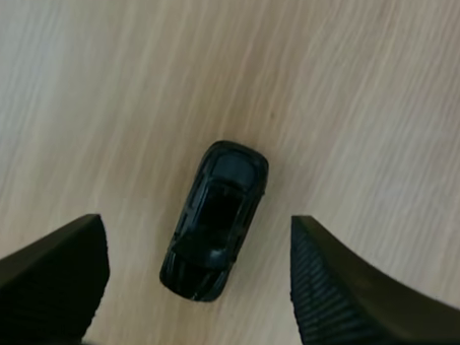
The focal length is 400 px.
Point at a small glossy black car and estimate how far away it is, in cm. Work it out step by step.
Location: (227, 189)
Opposite edges: (184, 296), (244, 147)
Size in the image = √((244 − 184)² + (296 − 147)²) = 161 px
Real size ≈ 6.5 cm
Distance from the camera = focal length × real size / size in the image = 400 × 6.5 / 161 = 16.1 cm
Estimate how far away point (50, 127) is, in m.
0.170
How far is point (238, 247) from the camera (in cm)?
15.6
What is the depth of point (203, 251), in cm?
15.4
